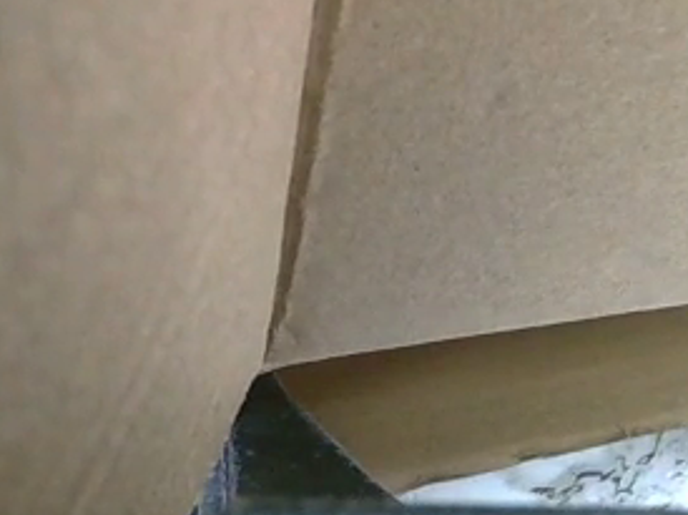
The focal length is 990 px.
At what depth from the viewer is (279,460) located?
8.7 cm

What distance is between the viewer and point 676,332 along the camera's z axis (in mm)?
173

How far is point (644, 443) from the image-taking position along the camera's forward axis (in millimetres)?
188

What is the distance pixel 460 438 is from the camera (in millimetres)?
173

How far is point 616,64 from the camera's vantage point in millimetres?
89

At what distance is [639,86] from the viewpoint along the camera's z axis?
0.091m

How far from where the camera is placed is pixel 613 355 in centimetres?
17.2
